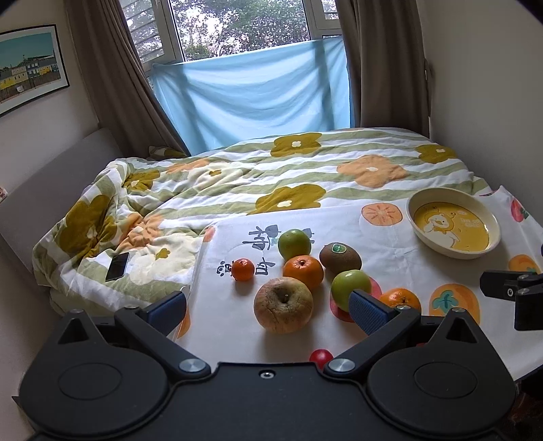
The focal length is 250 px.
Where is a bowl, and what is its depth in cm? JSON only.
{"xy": [449, 219], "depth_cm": 39.5}
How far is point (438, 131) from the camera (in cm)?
119.7
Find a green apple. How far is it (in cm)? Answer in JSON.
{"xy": [345, 282], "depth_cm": 30.2}
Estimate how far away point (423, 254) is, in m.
0.359
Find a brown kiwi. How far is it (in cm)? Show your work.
Location: (338, 257)
Endpoints: (320, 261), (357, 253)
Size in the image = sqrt((357 - 320)^2 + (261 - 253)^2) = 38 px
Real size: about 5.7 cm
Distance from the camera = focal length * real size / size in the image = 250 * 5.7 / 38 = 37.5 cm
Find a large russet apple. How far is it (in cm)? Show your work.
Location: (283, 302)
Endpoints: (254, 305), (313, 305)
Size in the image = 313 - 254 = 59 px
Real size: about 7.0 cm
Distance from the camera = focal length * real size / size in the image = 250 * 7.0 / 59 = 29.7 cm
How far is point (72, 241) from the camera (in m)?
0.766
